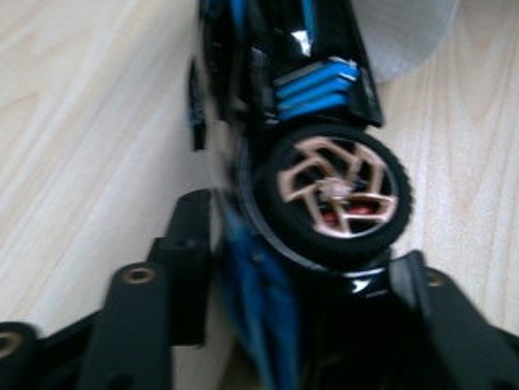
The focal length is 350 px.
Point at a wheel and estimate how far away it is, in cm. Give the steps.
Location: (333, 186)
Edges: (280, 140), (386, 247)
Apparent span = √((386 - 280)² + (247 - 140)²) = 151 px
Actual span ≈ 2.8 cm
Distance from the camera = focal length × actual span / apparent span = 350 × 2.8 / 151 = 6.5 cm
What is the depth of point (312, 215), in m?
0.063
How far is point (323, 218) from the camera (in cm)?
6.3
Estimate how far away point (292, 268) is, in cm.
6.4
